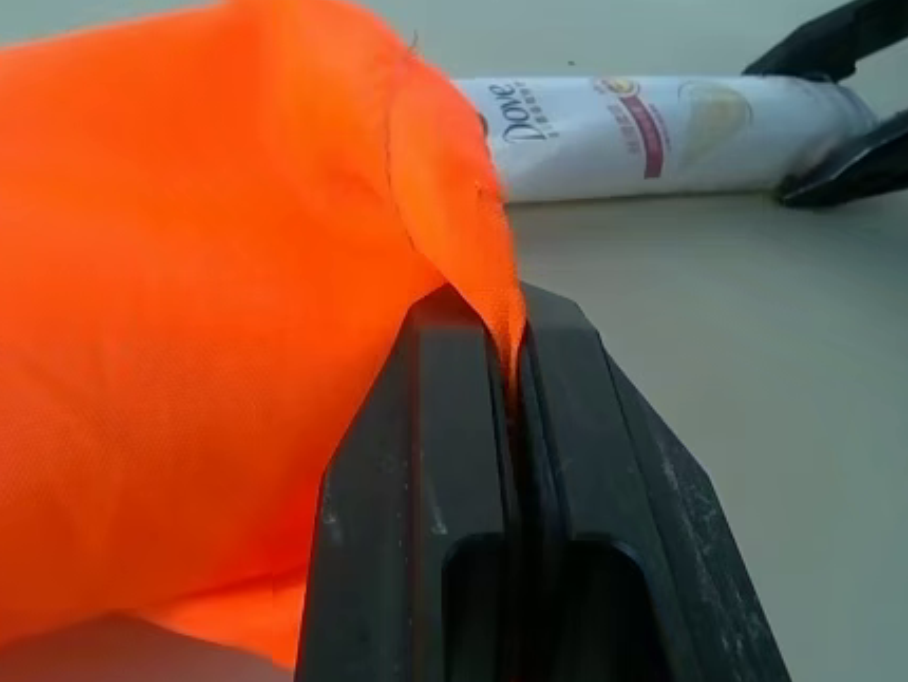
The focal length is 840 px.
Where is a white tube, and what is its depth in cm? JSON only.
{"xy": [569, 140], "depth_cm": 23.5}
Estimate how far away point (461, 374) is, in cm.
7.3
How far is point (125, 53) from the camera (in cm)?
12.9
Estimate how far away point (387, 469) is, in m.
0.07
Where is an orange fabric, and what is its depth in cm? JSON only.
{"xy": [123, 319], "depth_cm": 10.9}
